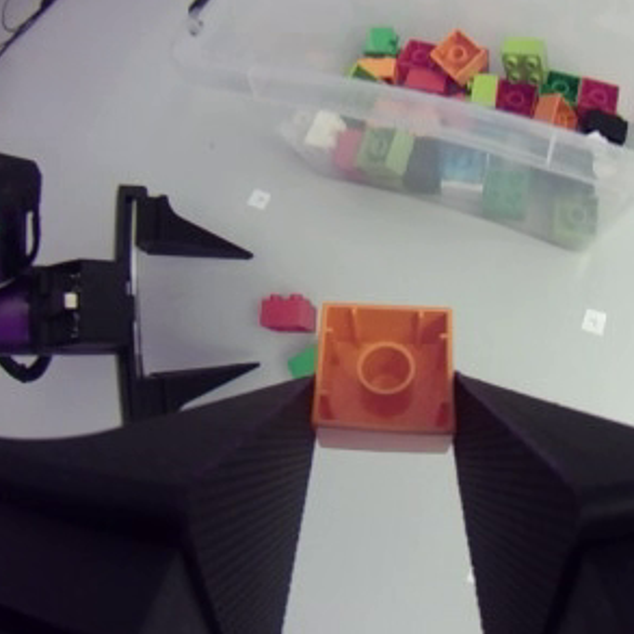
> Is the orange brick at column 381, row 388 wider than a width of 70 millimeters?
No.
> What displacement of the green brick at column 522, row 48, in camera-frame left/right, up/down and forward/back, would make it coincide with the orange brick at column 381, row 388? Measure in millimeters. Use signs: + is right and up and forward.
-101, -184, -235
